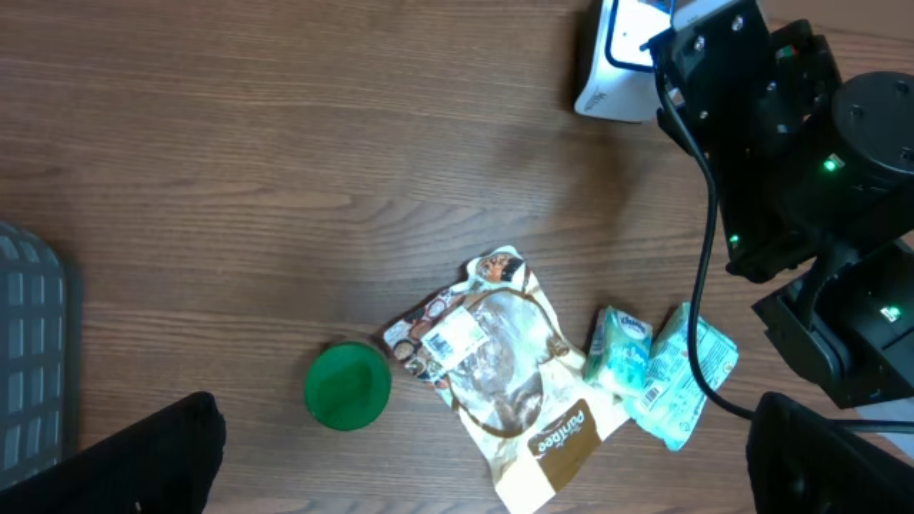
(1) Which of the teal packet at [620, 343] or the green lid would come nearer the other if slid rightward in the camera's view?
Solution: the green lid
(2) Suppose the green lid stays put and the teal packet at [620, 343] is blown away from it. Would the teal packet at [620, 343] drift to the right in the photo?
Solution: yes
(3) To drag the grey basket at [39, 287] toward the centre of the photo, which way should it be pulled, right or left?
Solution: right
(4) After spinning the image a full circle, would the grey basket at [39, 287] lie right or left of centre?
Solution: left
